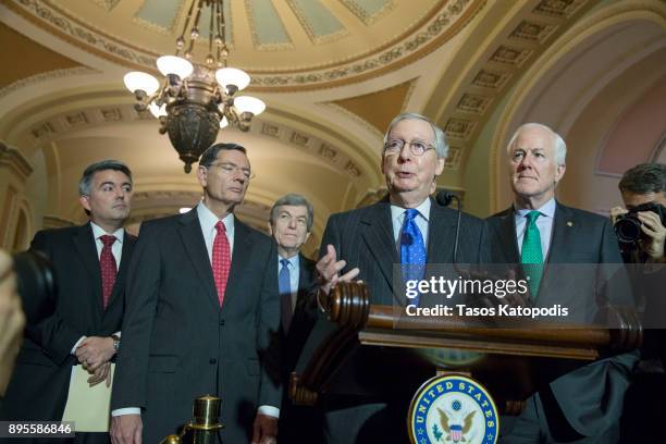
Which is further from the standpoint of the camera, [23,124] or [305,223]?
[23,124]

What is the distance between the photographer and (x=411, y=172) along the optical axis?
1.77 m

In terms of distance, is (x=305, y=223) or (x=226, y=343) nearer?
(x=226, y=343)

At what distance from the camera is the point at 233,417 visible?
2.15m

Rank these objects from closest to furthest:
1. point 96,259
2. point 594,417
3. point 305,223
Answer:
point 594,417 < point 96,259 < point 305,223

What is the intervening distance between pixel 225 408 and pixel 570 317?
4.26ft

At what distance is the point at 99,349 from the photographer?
7.54ft

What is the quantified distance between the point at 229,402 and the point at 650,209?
1672mm

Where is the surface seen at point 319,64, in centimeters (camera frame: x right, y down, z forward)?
(-20, -234, 875)

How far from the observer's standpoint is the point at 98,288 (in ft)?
8.29

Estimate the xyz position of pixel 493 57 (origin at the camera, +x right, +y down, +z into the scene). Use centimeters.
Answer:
(189, -194, 694)

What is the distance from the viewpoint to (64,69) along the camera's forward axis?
8.15 meters

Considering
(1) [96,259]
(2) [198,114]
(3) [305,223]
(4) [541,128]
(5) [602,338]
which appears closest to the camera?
(5) [602,338]

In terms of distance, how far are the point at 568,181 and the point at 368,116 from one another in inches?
124

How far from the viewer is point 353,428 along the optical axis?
54.6 inches

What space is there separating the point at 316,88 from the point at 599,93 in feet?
13.1

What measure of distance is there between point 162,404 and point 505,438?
1166mm

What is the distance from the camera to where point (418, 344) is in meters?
1.05

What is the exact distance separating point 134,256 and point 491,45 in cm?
563

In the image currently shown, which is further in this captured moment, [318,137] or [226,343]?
[318,137]

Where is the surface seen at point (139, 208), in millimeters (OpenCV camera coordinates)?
(-4328, -305, 13188)

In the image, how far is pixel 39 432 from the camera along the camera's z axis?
7.27ft

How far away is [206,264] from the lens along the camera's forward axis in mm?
2264
